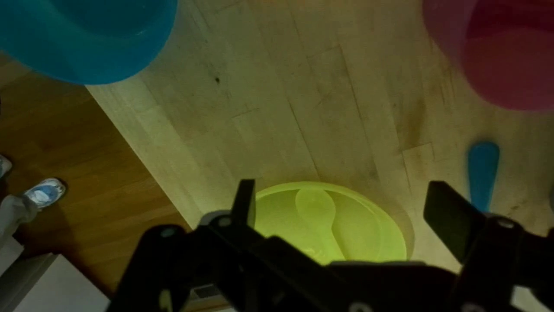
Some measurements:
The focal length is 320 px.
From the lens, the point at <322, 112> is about 0.24 m away.
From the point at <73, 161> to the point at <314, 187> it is 1.45 m.
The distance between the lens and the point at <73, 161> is 1.38 m.
